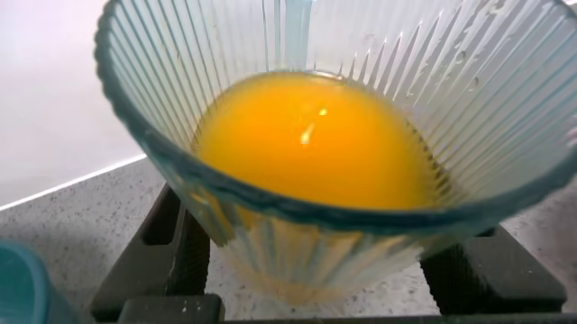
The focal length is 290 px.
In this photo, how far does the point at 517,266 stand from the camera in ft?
0.222

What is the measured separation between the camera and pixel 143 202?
11.26 inches

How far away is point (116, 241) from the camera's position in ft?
0.865

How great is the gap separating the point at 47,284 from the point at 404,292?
0.740 ft

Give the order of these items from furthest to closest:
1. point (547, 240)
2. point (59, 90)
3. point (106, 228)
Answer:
point (106, 228), point (59, 90), point (547, 240)

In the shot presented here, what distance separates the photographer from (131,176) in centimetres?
30.8

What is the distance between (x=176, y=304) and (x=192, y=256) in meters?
0.019

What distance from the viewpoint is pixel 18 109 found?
0.244m

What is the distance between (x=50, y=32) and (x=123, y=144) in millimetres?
118

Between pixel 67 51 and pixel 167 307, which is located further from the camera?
pixel 67 51

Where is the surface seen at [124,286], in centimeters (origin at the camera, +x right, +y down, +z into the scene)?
(-3.5, 2.8, 6.4)

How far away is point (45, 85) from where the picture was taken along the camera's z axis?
0.787 ft

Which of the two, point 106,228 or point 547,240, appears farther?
point 106,228

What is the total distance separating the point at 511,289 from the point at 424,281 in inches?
6.45

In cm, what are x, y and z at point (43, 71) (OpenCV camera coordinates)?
(-19.3, -7.2, 23.2)

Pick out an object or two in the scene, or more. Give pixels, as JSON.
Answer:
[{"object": "cup", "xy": [361, 135]}, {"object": "liquid", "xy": [315, 144]}]

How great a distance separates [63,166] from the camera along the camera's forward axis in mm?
296

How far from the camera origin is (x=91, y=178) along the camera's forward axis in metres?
0.315
